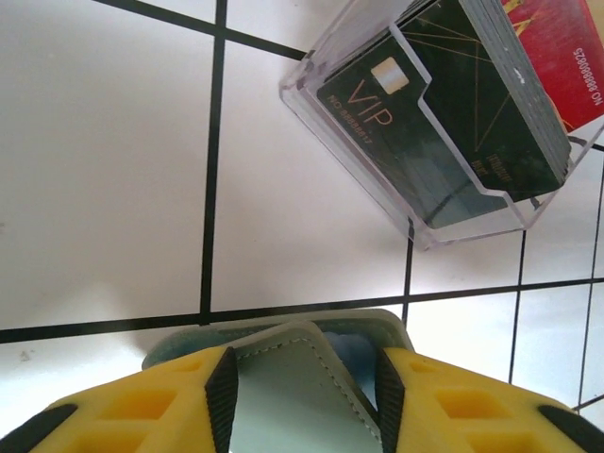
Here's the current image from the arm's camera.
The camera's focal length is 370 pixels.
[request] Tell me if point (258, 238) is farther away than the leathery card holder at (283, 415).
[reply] yes
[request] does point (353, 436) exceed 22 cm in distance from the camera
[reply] no
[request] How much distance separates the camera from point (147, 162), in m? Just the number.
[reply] 0.119
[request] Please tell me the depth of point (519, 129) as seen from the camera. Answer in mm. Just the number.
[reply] 127
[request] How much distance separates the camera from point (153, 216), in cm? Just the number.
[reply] 12.2
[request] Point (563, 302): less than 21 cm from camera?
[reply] no
